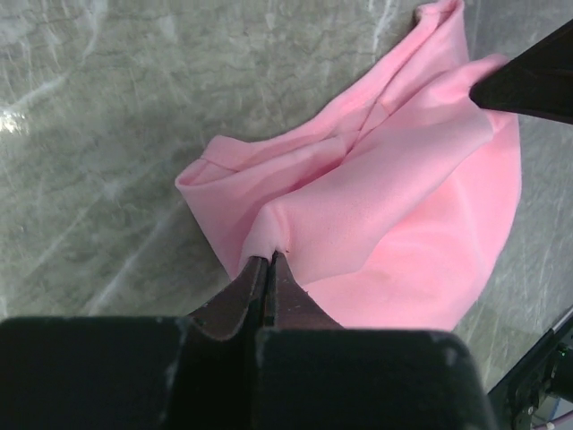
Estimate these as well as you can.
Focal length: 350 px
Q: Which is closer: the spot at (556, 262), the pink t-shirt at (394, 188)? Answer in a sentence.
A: The pink t-shirt at (394, 188) is closer to the camera.
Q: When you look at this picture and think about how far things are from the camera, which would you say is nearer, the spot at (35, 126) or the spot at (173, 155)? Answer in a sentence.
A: The spot at (35, 126) is closer.
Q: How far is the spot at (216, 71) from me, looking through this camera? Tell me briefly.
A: 16.8 cm, roughly.
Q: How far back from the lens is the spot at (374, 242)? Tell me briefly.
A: About 16.2 cm from the camera.
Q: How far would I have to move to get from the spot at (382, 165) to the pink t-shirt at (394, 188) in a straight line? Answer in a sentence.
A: I'd say 1.4 cm.
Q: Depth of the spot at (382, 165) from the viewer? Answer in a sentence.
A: That's 17.1 cm.
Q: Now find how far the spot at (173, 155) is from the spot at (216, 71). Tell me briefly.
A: About 4.6 cm, straight-line.
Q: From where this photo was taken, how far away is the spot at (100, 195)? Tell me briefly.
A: Roughly 14.9 cm from the viewpoint.
